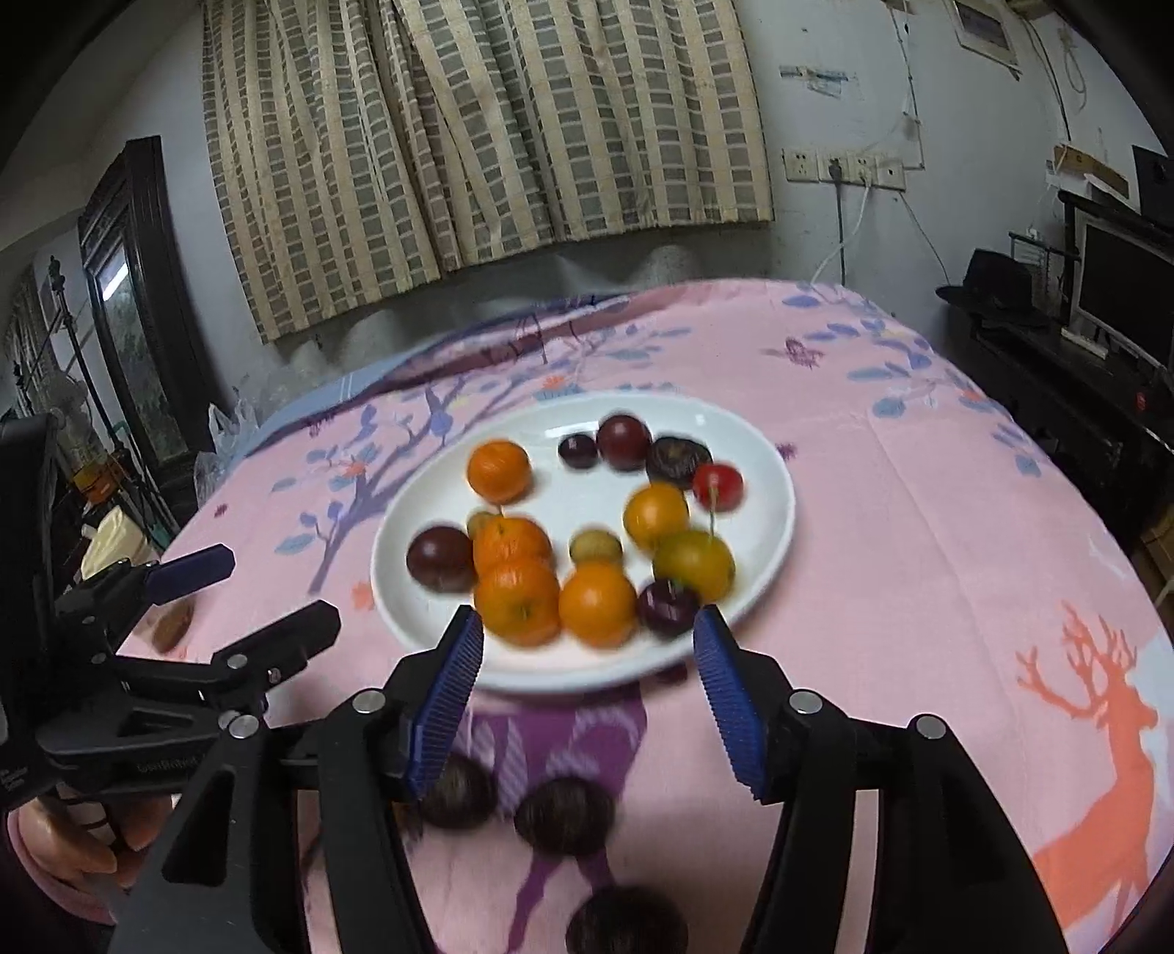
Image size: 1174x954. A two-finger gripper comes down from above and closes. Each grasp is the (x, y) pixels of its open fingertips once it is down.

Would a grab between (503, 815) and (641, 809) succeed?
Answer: Yes

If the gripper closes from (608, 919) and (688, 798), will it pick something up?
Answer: No

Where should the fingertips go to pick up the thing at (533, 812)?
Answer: [[530, 873], [608, 762]]

